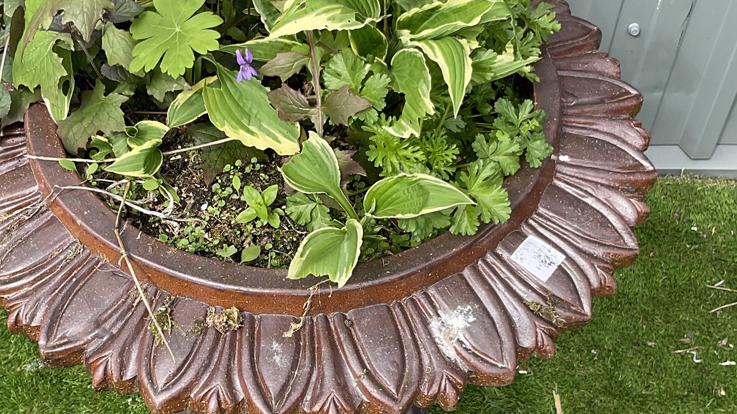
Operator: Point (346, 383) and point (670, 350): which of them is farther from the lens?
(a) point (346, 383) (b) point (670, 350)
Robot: (b)
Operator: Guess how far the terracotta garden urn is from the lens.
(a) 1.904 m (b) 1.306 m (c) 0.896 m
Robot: (c)
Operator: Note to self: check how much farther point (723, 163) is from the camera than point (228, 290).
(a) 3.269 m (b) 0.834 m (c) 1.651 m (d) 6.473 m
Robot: (b)
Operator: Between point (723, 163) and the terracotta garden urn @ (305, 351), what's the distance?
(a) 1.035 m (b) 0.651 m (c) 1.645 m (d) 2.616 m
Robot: (a)
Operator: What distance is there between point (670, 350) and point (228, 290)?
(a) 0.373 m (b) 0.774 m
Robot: (b)
